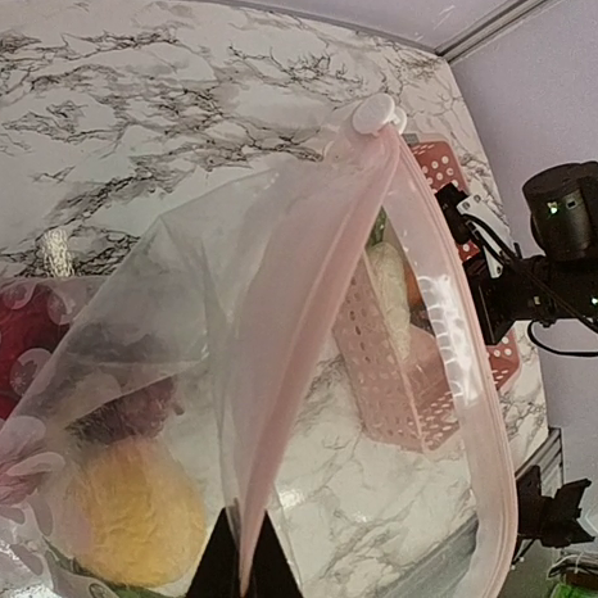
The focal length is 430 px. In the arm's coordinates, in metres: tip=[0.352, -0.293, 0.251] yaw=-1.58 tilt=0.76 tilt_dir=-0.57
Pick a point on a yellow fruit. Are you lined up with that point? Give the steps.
Yellow fruit: at (139, 502)
Spot straight below the gripper: (133, 451)
Offset right in the image ~ -0.001 m
Offset up in the image ~ -0.023 m
Image right, in the arm's axes = (cos(yaw), sin(yaw)) = (cos(-1.58), sin(-1.58)) = (-0.009, -1.000)
Image up, in the arm's axes = (-sin(yaw), cos(yaw)) = (1.000, -0.009)
Move = offset right * image right + offset up * image up = -0.001 * (-0.009, -1.000) + (-0.023) * (1.000, -0.009) = (-0.023, 0.001) m
Target = tip + move = (0.352, -0.293) + (-0.023, 0.001) = (0.329, -0.292) m
Distance to move = sqrt((-0.023)**2 + 0.001**2) = 0.023 m
Lined up (within 0.02 m)? 0.023 >= 0.02, so no
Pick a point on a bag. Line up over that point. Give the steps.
Bag: at (145, 456)
Spot straight below the gripper: (133, 451)
Offset right in the image ~ 0.006 m
Offset up in the image ~ -0.003 m
Image right, in the arm's axes = (cos(yaw), sin(yaw)) = (cos(-1.58), sin(-1.58)) = (-0.009, -1.000)
Image up, in the arm's axes = (-sin(yaw), cos(yaw)) = (1.000, -0.009)
Move = offset right * image right + offset up * image up = 0.006 * (-0.009, -1.000) + (-0.003) * (1.000, -0.009) = (-0.003, -0.006) m
Target = tip + move = (0.352, -0.293) + (-0.003, -0.006) = (0.349, -0.299) m
Distance to move = sqrt((-0.003)**2 + (-0.006)**2) = 0.007 m
Lined up already (within 0.02 m)? 0.007 < 0.02, so yes
